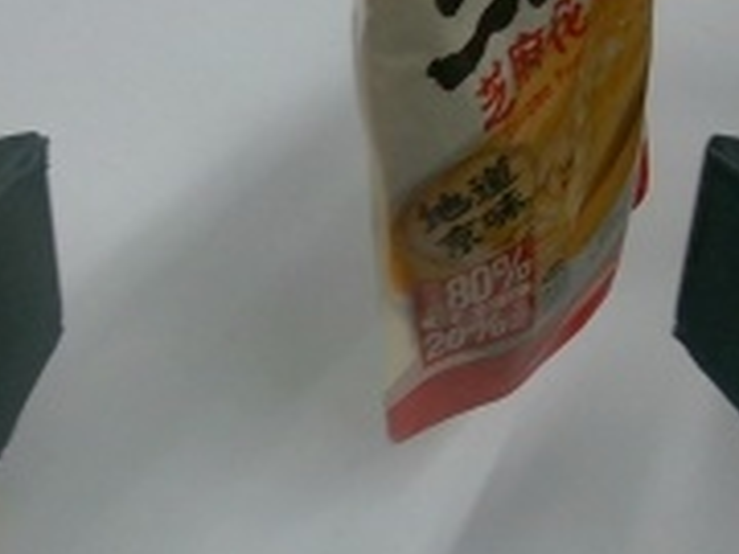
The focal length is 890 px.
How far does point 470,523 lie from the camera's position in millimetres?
215

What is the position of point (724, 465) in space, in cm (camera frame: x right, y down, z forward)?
(9.2, 4.9, 24.2)

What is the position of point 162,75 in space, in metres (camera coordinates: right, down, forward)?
(-0.076, -0.073, 0.316)

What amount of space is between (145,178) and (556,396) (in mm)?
139

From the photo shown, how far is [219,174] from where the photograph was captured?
28.4 centimetres

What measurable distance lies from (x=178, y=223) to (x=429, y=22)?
0.153 metres

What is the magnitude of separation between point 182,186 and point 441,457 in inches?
4.60

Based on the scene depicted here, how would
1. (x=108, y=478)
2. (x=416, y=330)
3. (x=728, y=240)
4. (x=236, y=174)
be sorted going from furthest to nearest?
(x=236, y=174)
(x=108, y=478)
(x=416, y=330)
(x=728, y=240)

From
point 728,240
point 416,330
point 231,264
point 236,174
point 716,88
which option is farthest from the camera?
point 716,88

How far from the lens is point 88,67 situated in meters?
0.311

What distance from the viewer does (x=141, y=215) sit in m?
0.263

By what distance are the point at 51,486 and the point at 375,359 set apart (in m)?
0.089

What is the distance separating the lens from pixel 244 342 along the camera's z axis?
0.780 feet

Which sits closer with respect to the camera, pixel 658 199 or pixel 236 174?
pixel 236 174

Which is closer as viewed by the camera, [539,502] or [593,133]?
[593,133]

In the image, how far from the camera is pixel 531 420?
24.0cm

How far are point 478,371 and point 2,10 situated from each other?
0.247 metres

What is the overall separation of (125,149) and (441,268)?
16.0 centimetres

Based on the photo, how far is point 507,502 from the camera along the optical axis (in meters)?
0.221

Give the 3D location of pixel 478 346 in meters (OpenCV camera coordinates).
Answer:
(0.021, 0.013, 0.177)

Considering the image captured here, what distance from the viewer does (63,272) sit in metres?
0.240

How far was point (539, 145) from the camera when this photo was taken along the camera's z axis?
0.158 m

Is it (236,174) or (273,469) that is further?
(236,174)
